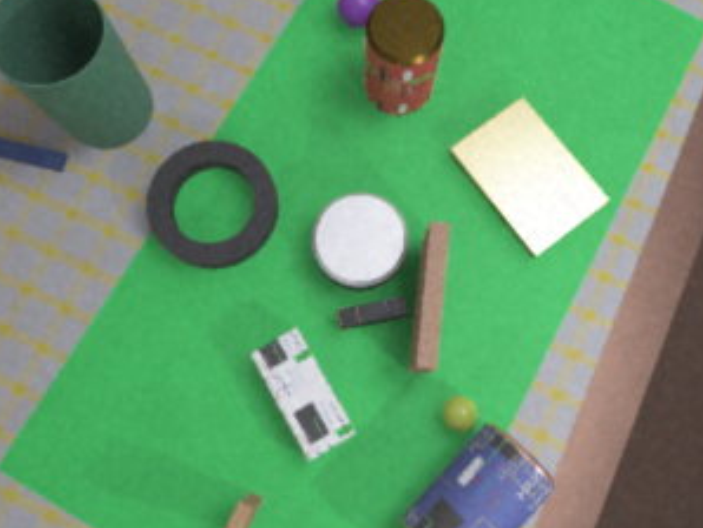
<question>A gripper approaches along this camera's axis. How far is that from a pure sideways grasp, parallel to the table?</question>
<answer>Roughly 80°</answer>
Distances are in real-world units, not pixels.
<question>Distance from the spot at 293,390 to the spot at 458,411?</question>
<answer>Roughly 14.0 cm</answer>
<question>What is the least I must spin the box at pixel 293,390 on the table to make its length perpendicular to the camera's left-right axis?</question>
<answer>Roughly 27°</answer>
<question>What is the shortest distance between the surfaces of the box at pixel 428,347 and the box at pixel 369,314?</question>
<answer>Roughly 0.6 cm</answer>
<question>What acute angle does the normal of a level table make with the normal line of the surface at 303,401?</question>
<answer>Roughly 0°</answer>
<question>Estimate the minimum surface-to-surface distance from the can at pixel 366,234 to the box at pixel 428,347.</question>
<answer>Roughly 1.4 cm</answer>
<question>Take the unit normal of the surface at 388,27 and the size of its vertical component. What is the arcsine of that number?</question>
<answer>Roughly 90°</answer>
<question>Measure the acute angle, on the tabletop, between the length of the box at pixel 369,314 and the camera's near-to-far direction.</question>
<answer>Roughly 82°</answer>
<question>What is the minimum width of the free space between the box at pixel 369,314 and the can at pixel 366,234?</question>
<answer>Roughly 1.4 cm</answer>
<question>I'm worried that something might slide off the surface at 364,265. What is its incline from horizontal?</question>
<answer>Roughly 0°</answer>
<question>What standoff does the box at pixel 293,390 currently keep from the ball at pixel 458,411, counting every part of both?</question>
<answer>Roughly 7.6 cm</answer>
